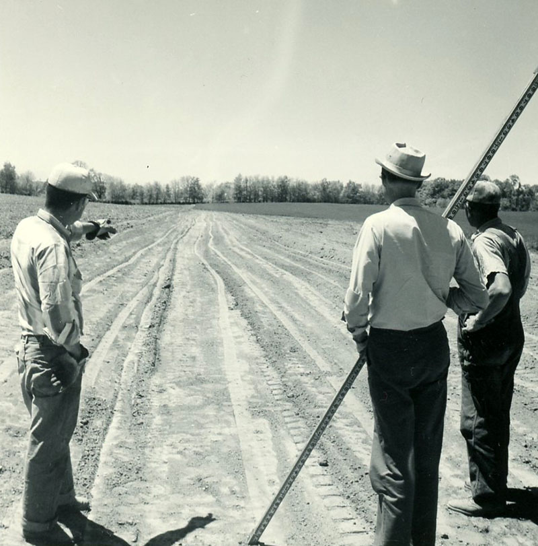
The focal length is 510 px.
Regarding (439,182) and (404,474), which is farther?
(439,182)

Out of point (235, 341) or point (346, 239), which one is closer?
point (235, 341)

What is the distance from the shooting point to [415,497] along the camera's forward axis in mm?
2943

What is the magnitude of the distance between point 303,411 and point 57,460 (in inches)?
107

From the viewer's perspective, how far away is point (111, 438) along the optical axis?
4531 millimetres

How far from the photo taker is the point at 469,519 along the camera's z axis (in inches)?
140

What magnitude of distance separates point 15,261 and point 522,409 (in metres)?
5.02

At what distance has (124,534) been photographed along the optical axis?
3.30 meters

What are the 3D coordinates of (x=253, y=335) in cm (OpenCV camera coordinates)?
(-25, 97, 794)

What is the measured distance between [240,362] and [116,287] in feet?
18.2

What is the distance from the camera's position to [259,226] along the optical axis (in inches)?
1455

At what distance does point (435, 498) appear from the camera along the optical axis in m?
2.92

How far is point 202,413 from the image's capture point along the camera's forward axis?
203 inches

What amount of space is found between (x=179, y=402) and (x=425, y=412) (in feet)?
10.5

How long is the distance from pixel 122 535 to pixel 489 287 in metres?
2.86

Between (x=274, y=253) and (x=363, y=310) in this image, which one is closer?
(x=363, y=310)

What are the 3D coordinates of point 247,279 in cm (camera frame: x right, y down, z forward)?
(-56, 15, 1300)

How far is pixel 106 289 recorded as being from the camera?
1088 centimetres

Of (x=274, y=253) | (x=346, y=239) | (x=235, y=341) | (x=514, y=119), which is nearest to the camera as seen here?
(x=514, y=119)

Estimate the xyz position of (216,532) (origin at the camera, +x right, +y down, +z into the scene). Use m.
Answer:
(-0.35, 1.70, 3.34)

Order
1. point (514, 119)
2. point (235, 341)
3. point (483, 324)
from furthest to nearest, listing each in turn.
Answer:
point (235, 341) > point (483, 324) > point (514, 119)

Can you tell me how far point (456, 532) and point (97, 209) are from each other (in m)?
51.4

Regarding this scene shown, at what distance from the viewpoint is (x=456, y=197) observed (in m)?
2.86
